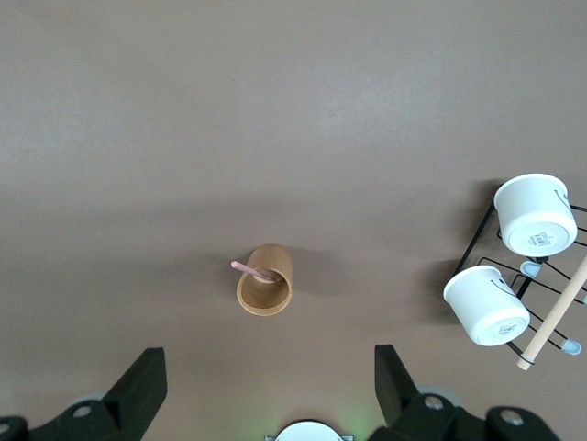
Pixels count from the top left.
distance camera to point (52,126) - 610 mm
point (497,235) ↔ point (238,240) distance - 458 mm
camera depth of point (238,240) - 644 mm
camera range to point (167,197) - 631 mm
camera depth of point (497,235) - 619 mm
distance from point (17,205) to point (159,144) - 292 mm
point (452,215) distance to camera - 622 mm
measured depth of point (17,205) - 642 mm
